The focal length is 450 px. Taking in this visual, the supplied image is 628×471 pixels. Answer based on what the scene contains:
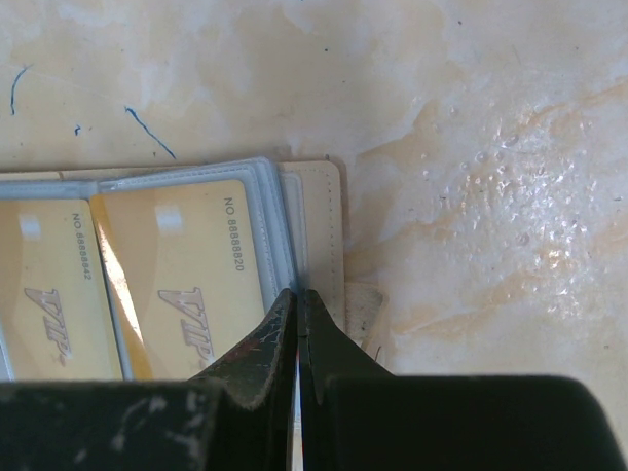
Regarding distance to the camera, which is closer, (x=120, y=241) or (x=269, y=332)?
(x=269, y=332)

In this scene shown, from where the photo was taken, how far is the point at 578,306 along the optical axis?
13.8 cm

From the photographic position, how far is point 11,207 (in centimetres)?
16.0

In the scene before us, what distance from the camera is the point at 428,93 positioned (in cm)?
13.2

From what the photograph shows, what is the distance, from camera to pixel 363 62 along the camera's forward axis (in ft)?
0.437

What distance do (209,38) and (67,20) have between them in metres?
0.052

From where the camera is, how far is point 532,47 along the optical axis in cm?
12.3

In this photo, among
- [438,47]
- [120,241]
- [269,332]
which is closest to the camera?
[269,332]

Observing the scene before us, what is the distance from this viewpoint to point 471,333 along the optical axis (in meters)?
0.147

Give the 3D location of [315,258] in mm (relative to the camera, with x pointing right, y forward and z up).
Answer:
(0, 147, -8)

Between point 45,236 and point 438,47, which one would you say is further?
point 45,236

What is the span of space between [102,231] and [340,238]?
0.271 feet

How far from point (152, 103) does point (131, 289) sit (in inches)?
2.57

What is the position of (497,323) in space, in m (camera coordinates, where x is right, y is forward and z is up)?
(0.060, 0.145, -0.029)

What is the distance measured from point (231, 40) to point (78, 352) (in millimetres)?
130

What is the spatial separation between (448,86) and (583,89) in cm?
3.6

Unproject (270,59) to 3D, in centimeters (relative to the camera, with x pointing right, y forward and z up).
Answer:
(-1.3, 13.9, 5.5)

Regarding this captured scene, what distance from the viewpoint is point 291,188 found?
143 mm

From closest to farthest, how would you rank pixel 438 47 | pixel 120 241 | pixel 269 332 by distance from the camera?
1. pixel 269 332
2. pixel 438 47
3. pixel 120 241

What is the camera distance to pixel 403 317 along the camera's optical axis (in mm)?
151

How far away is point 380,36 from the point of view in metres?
0.130

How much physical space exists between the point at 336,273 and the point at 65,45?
12.2 cm

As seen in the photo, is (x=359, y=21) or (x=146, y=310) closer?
(x=359, y=21)
